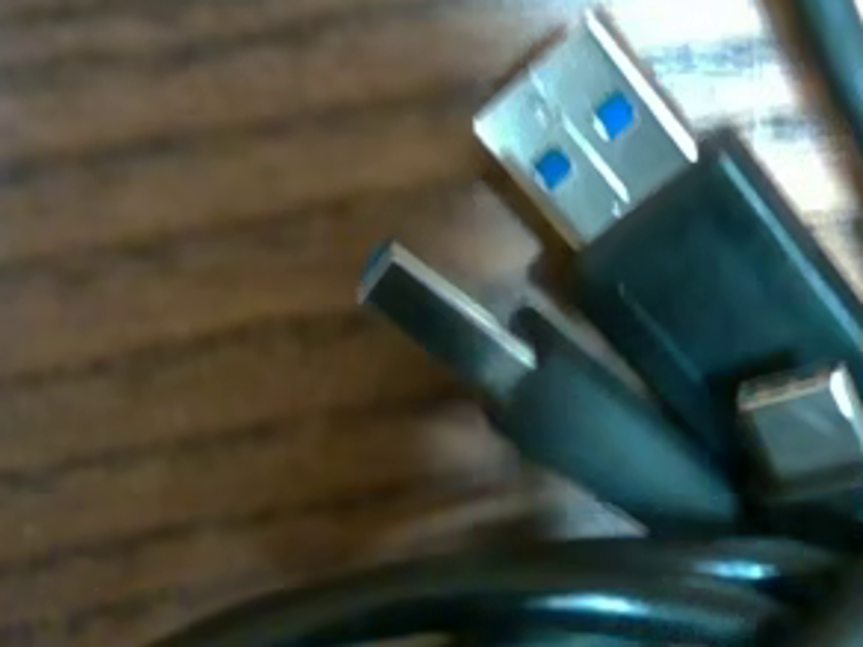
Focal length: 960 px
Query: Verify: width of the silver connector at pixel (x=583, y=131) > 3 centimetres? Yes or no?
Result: no
